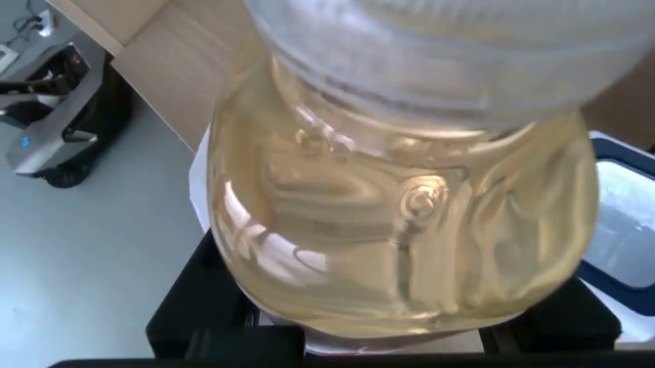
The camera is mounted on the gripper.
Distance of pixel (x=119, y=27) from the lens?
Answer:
48.9 cm
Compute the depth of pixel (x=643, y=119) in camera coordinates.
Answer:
28.0 cm
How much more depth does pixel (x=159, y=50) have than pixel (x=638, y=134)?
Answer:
22.6 cm
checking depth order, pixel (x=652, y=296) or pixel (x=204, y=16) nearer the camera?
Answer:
pixel (x=652, y=296)
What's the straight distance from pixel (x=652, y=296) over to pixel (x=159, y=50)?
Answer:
60.0 cm
